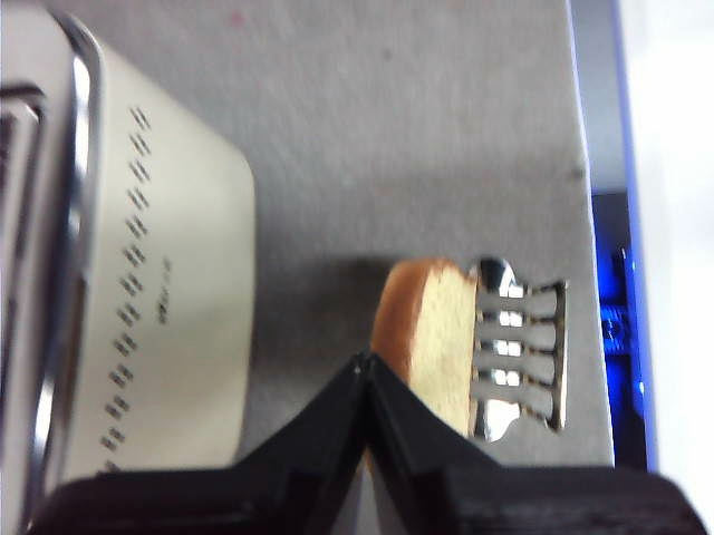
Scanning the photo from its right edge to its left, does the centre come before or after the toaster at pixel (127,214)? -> Before.
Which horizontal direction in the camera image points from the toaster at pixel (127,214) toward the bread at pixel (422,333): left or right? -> Right.
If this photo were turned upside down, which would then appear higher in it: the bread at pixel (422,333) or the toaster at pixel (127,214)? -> The bread.
